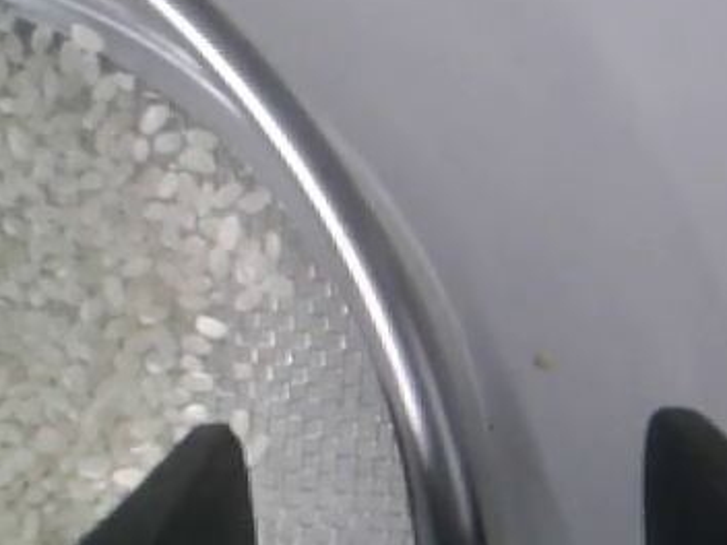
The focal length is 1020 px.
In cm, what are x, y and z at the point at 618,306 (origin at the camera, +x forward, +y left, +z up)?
(14.1, -3.6, -0.5)

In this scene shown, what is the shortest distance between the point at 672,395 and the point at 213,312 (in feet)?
0.216

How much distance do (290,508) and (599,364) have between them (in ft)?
0.157

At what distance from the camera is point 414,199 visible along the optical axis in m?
0.148

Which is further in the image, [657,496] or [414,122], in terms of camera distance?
[414,122]

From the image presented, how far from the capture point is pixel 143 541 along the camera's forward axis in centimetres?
9.8

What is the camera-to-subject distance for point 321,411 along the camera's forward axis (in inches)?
5.64

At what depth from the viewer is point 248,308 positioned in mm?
147

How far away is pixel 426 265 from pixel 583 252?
2.3 cm

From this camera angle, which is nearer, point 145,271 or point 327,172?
point 327,172

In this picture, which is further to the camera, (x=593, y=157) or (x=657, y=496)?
(x=593, y=157)

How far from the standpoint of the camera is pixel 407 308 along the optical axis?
107 mm

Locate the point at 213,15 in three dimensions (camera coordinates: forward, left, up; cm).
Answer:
(11.1, 1.6, 2.8)

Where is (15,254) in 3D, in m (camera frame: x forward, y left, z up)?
(0.155, 0.051, 0.003)

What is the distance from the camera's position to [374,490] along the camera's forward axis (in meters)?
0.141

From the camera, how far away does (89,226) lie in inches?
6.00

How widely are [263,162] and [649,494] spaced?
72 mm

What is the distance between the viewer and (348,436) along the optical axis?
142 mm

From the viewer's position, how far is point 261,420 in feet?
0.476

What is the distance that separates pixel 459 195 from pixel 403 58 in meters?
0.022
